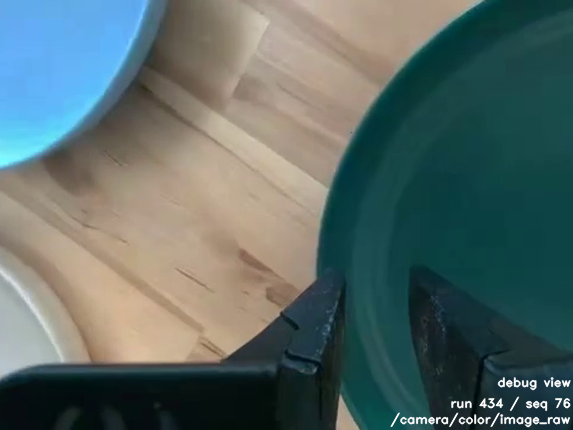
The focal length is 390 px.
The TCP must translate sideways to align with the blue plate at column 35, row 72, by 15.2 centimetres to the left.
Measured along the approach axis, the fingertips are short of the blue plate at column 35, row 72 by 9.3 centimetres.
